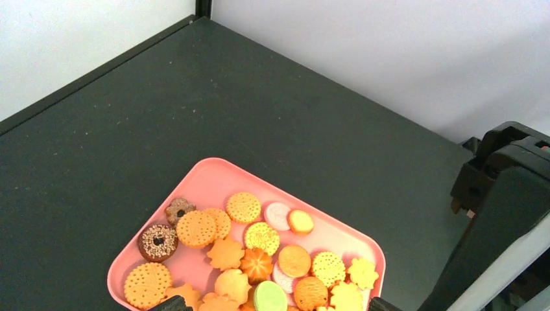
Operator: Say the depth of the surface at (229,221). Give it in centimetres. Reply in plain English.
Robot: Relative to the camera, the surface at (229,221) sits at a depth of 37.3 cm.
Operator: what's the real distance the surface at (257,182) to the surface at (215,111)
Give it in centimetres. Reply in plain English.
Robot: The distance separating the surface at (257,182) and the surface at (215,111) is roughly 16.1 cm.
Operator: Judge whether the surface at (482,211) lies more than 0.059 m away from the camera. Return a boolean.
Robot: true
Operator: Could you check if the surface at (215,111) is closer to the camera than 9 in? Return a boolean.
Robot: false
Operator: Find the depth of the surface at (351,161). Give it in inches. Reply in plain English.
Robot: Relative to the camera, the surface at (351,161) sits at a depth of 19.9 in.
